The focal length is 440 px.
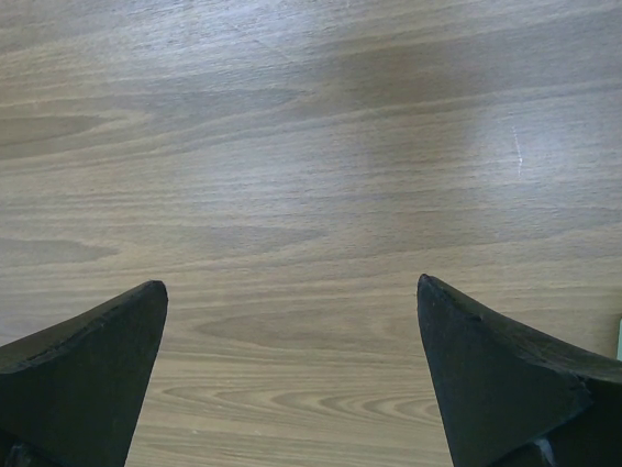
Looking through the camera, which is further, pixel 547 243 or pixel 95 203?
pixel 95 203

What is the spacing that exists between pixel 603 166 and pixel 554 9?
68 millimetres

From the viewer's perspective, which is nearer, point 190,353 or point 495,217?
point 495,217

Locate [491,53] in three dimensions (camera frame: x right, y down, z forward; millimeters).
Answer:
(70, -70, 168)

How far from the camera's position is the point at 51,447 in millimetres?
84

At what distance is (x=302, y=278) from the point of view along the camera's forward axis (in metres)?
0.246

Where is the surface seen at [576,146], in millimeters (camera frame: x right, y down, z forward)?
(110, -36, 179)

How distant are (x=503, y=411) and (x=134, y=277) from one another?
9.62 inches

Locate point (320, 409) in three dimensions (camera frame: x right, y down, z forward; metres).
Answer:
(0.006, 0.123, 0.303)

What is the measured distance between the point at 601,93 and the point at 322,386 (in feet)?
0.736

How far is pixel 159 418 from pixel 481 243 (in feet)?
0.961

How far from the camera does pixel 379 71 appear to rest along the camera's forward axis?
0.594 ft

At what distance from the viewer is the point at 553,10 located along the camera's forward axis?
157 mm

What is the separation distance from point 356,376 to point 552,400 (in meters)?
0.220

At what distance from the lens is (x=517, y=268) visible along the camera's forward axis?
0.214 meters

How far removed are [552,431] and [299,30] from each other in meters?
0.166

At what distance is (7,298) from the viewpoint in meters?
0.318

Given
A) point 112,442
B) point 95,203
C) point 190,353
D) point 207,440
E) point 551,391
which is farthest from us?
point 207,440

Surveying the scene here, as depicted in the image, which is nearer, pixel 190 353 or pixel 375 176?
pixel 375 176

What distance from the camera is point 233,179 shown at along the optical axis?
223 millimetres

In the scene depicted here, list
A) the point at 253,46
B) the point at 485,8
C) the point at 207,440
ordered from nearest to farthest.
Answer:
the point at 485,8 → the point at 253,46 → the point at 207,440

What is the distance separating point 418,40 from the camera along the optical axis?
172 millimetres

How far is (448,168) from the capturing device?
196 mm
